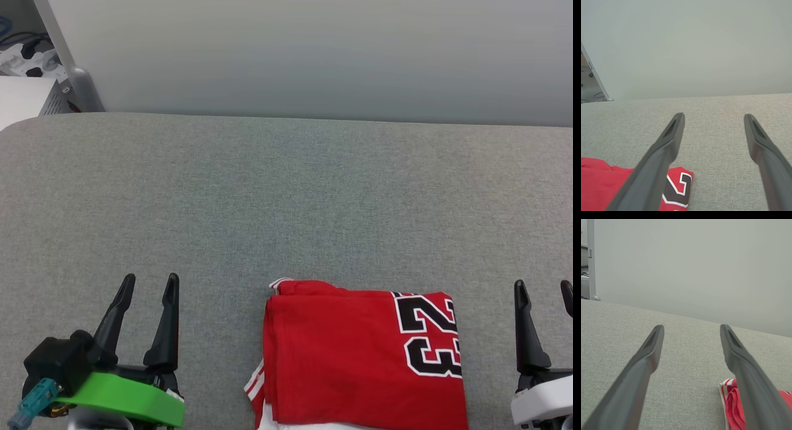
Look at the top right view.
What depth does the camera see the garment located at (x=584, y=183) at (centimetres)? roughly 21.9 cm
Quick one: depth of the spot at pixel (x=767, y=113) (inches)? roughly 12.6 in
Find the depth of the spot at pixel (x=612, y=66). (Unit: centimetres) roughly 80.9 cm
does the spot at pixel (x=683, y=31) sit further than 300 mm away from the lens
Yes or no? yes
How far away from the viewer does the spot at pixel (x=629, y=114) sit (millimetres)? roughly 438 mm
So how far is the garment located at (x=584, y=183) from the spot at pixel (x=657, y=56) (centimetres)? roughly 56.6 cm
